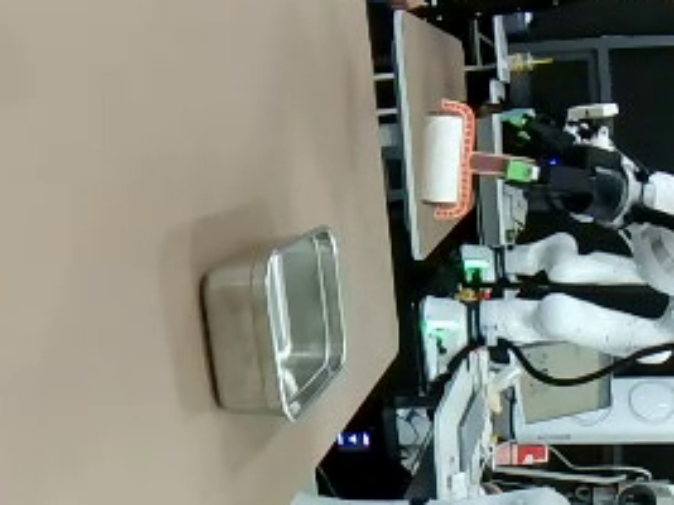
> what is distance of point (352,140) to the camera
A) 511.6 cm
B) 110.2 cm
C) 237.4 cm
B
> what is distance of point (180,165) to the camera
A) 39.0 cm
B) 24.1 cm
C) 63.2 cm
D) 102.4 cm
C
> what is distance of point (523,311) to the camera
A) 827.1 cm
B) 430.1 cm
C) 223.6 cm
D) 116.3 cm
C
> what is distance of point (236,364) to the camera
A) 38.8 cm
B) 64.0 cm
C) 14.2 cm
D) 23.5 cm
B
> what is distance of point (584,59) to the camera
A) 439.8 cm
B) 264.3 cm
A
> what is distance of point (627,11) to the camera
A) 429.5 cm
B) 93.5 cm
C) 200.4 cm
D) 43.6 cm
A
